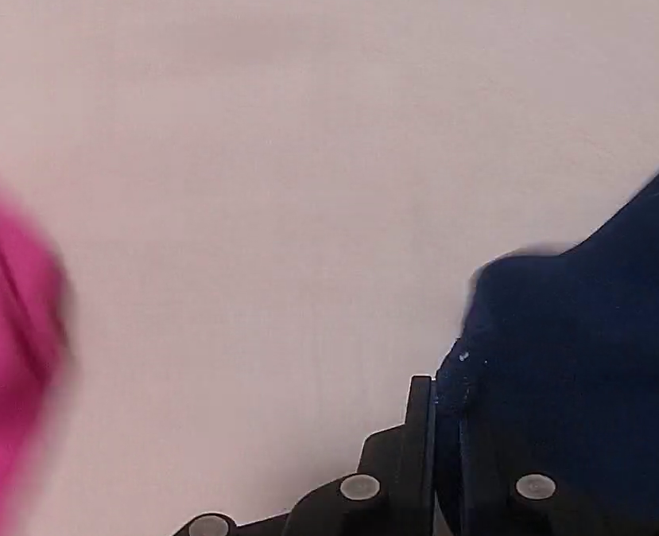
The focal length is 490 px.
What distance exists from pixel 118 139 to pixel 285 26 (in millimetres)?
42

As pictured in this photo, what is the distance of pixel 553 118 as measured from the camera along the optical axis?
0.266ft

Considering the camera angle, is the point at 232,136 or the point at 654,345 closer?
the point at 654,345

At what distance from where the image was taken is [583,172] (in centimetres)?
7.8

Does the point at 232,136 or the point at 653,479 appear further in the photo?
the point at 232,136

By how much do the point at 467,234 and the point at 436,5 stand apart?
54 millimetres

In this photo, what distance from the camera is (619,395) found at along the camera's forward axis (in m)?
0.063

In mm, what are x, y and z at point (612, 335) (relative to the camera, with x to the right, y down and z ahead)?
(43, 11, 66)

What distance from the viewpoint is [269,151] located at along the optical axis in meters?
0.084

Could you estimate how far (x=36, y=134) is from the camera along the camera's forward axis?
86 millimetres

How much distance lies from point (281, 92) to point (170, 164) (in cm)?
2.5

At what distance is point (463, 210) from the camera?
3.05 inches

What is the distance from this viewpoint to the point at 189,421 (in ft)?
0.207

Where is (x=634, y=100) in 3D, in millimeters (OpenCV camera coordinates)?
(60, -34, 80)

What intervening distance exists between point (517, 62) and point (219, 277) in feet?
0.227

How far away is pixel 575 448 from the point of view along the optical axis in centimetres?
6.0

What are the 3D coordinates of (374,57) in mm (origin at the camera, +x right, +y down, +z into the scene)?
(7, -42, 91)

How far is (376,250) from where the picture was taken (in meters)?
0.076

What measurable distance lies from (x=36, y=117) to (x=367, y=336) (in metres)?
0.084
